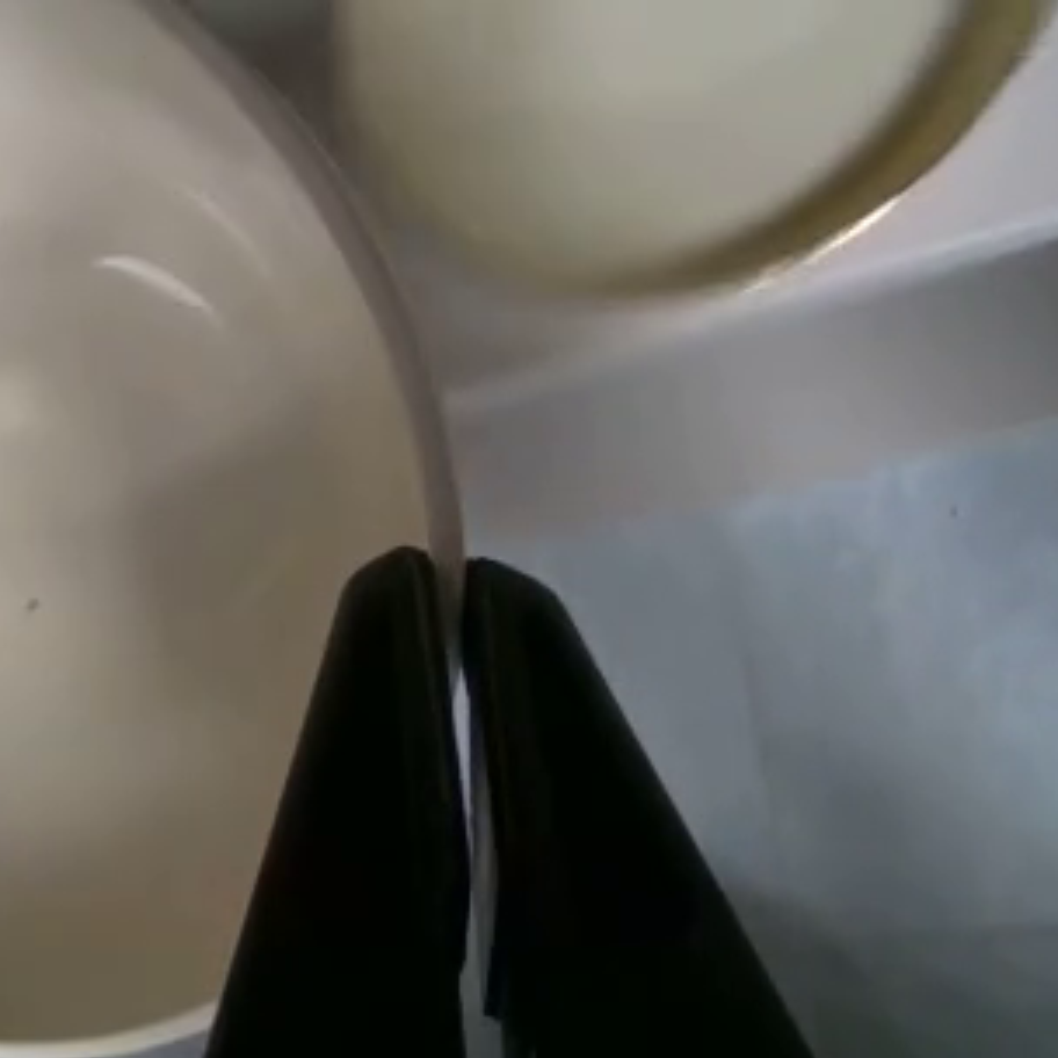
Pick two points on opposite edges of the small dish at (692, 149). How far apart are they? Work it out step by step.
Actual size ≈ 14.4 cm
Edges: (360, 149), (951, 149)
Size in pixels = 951 − 360 = 591 px
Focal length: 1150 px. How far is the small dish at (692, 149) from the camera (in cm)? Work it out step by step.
Distance = focal length × actual size / size in pixels = 1150 × 14.4 / 591 = 28.0 cm
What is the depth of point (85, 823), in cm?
18.9
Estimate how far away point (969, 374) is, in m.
0.490
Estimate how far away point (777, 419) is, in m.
0.520
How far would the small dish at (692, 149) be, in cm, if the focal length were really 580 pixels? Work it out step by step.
Distance = focal length × actual size / size in pixels = 580 × 14.4 / 591 = 14.1 cm
